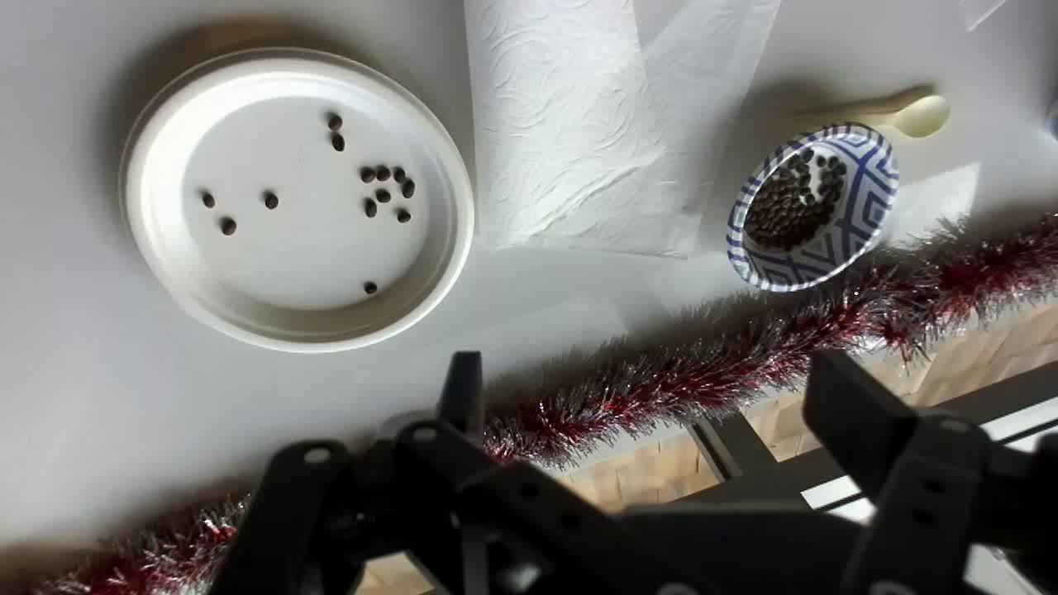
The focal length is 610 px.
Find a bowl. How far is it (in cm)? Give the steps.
Position in the image: (872, 178)
Edges: (733, 268), (891, 147)
Apparent size = √((891 - 733)² + (268 - 147)²) = 199 px
Real size ≈ 15.0 cm
Distance from the camera = focal length · real size / apparent size = 610 · 15.0 / 199 = 46.0 cm
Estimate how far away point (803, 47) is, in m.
0.446
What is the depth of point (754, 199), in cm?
50.5
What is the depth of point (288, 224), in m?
0.429
